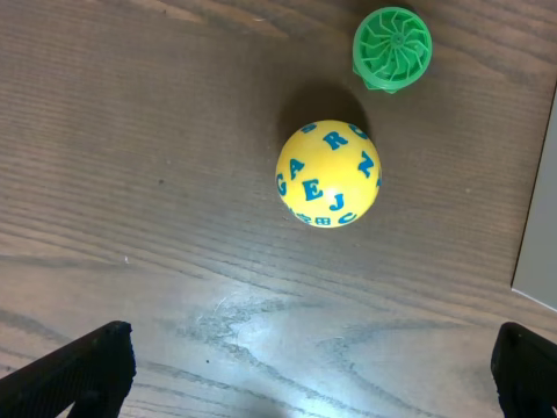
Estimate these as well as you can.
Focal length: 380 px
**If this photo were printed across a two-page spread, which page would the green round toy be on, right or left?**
Right

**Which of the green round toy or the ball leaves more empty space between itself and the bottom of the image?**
The green round toy

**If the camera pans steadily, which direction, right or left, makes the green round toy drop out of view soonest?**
Left

